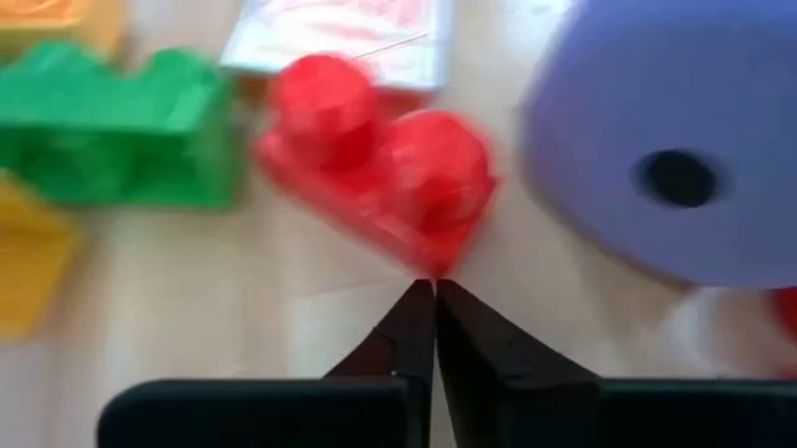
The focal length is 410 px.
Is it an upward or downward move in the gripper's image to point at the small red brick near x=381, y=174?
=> Up.
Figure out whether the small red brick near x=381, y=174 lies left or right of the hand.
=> Left.
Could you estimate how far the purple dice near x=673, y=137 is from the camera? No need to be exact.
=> 85 millimeters.
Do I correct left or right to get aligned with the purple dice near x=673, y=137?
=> Right.
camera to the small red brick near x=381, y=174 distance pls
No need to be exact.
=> 102 millimeters.
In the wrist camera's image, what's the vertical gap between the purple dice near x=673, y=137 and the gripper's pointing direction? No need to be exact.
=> Up: 44 millimeters.
